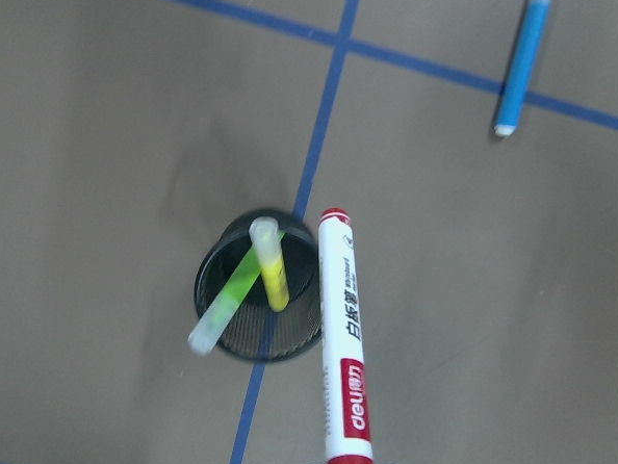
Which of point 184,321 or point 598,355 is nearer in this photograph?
point 184,321

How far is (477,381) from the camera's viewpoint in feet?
1.43

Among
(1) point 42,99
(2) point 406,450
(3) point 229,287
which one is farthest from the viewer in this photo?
(2) point 406,450

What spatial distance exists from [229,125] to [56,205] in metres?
0.15

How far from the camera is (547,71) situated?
1.278ft

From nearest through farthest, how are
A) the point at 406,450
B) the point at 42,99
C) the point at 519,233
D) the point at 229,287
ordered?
the point at 229,287, the point at 42,99, the point at 519,233, the point at 406,450

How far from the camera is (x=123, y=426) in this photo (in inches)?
16.27

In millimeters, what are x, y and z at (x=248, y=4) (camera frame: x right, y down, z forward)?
(-45, -169, 361)

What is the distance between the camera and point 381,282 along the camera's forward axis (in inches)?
16.16

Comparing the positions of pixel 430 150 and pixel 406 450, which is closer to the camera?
pixel 430 150

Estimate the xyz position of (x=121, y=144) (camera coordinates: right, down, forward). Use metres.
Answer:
(-0.143, -0.067, 0.372)

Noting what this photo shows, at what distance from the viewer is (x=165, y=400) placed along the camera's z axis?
1.353ft

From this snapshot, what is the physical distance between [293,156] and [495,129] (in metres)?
0.17

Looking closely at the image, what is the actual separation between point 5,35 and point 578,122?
17.71 inches

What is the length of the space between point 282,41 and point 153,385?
0.982 feet

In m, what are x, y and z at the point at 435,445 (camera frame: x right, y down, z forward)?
(0.117, 0.198, 0.443)

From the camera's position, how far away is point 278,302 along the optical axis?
0.37 meters

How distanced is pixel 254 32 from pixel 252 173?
0.10 meters

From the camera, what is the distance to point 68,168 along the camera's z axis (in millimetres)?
371

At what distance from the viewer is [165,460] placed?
0.42 meters

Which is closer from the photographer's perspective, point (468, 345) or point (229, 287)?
point (229, 287)

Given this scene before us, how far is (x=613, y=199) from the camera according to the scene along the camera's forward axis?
1.361 ft

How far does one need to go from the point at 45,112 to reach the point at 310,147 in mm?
200
